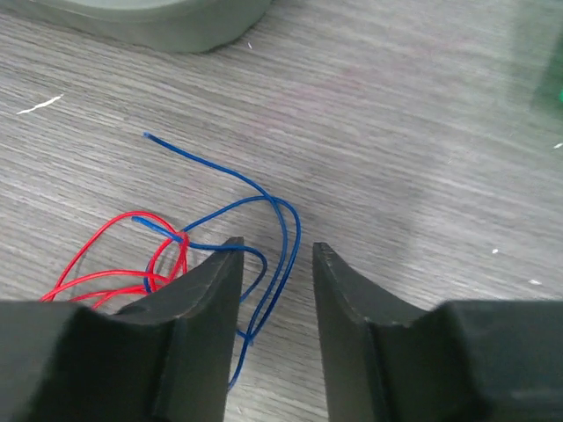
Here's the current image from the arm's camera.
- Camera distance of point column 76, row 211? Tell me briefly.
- About 17.0 cm.
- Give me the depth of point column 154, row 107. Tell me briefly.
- About 17.2 cm.
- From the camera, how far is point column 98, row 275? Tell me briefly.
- Roughly 16.5 cm.
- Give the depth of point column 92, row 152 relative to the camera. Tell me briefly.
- Somewhere near 17.2 cm.
